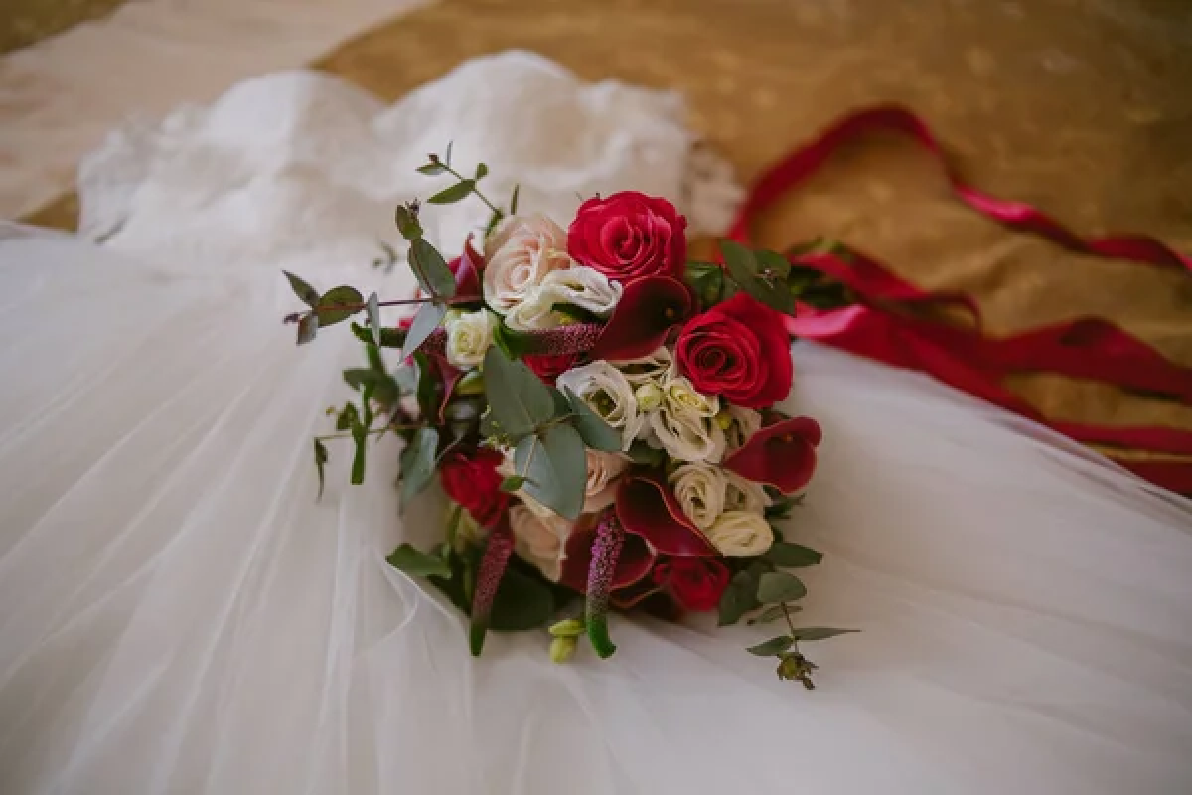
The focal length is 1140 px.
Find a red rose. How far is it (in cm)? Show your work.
Pixel: (738, 352)
Edge pixels: (684, 326), (789, 380)
Span in the image = √((789 − 684)² + (380 − 326)²) = 118 px
Physical span ≈ 6.0 cm
Depth = focal length × physical span / span in the image = 1140 × 6.0 / 118 = 58.0 cm
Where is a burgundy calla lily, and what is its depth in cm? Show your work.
Pixel: (644, 318)
Edge pixels: (595, 358), (682, 283)
Span in the image = √((682 − 595)² + (358 − 283)²) = 115 px
Physical span ≈ 6.0 cm
Depth = focal length × physical span / span in the image = 1140 × 6.0 / 115 = 59.5 cm
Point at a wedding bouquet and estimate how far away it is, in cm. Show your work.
Pixel: (589, 418)
Edge pixels: (386, 259), (839, 633)
Span in the image = √((839 − 386)² + (633 − 259)²) = 587 px
Physical span ≈ 31.3 cm
Depth = focal length × physical span / span in the image = 1140 × 31.3 / 587 = 60.8 cm
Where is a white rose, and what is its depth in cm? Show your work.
Pixel: (521, 259)
Edge pixels: (487, 303), (551, 221)
Span in the image = √((551 − 487)² + (303 − 221)²) = 104 px
Physical span ≈ 5.6 cm
Depth = focal length × physical span / span in the image = 1140 × 5.6 / 104 = 61.4 cm
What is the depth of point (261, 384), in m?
0.715
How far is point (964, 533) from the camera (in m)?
0.667
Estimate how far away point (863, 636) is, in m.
0.634
